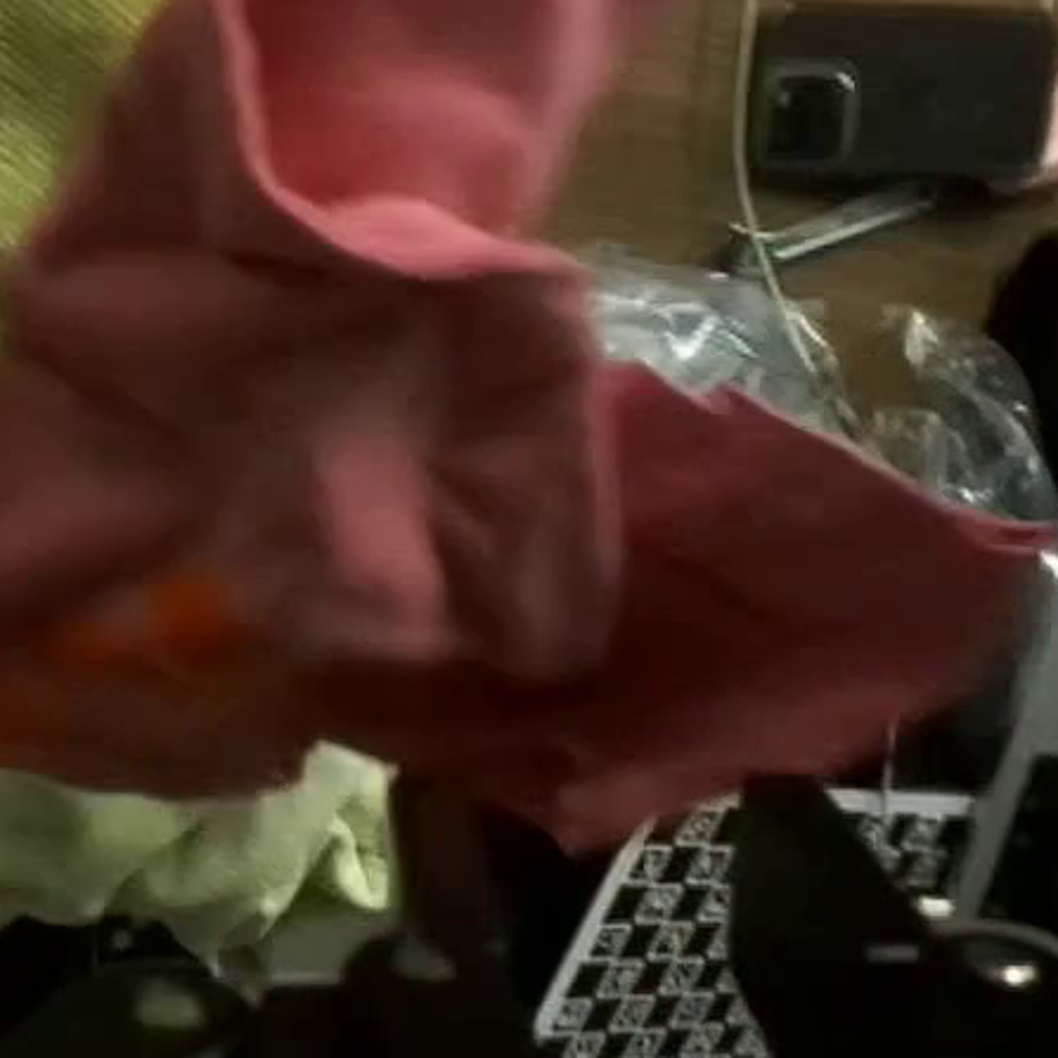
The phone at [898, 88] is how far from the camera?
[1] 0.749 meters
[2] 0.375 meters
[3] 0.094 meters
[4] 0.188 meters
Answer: 1
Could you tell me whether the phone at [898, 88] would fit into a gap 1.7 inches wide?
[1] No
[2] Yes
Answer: 1
